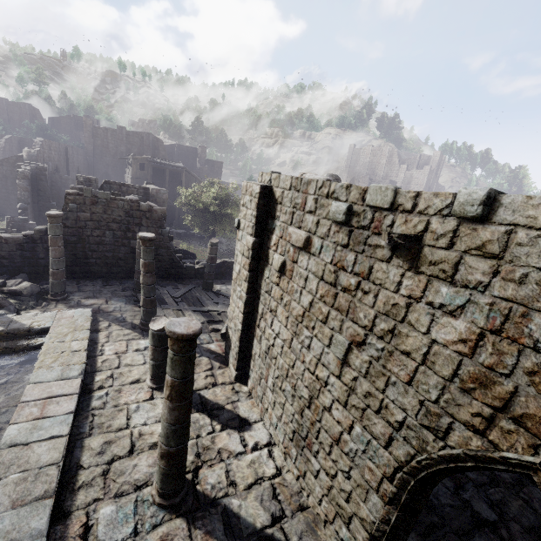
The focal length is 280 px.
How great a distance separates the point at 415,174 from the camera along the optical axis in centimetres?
6379

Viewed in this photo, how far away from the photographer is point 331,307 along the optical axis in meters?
5.70

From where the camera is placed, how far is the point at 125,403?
7.84 meters

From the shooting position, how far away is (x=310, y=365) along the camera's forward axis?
20.6ft

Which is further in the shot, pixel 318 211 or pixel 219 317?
pixel 219 317

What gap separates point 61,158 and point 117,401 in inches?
1654

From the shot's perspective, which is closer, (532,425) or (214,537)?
(532,425)

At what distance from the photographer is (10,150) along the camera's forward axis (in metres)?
42.3

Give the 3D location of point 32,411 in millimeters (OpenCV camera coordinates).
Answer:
(-5806, 3447, 6731)

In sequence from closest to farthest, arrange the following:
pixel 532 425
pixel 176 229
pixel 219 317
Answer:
pixel 532 425
pixel 219 317
pixel 176 229

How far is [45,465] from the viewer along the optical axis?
5.64m

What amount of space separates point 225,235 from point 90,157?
1106 inches

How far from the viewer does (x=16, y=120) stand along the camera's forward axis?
60704 mm

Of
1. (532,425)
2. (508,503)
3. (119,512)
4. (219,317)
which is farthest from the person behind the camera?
(219,317)

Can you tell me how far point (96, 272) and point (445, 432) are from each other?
1702cm

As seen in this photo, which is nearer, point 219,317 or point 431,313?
point 431,313

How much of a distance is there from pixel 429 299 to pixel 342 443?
133 inches

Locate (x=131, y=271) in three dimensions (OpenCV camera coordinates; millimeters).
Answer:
(-8178, 57, 16389)

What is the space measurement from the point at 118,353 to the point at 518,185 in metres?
88.0

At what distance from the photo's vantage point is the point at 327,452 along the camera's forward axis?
18.8 ft

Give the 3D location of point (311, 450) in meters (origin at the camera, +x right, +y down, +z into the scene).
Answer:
(0.91, 4.02, 6.19)

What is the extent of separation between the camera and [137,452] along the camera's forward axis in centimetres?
658

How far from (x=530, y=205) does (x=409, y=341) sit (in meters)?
2.24
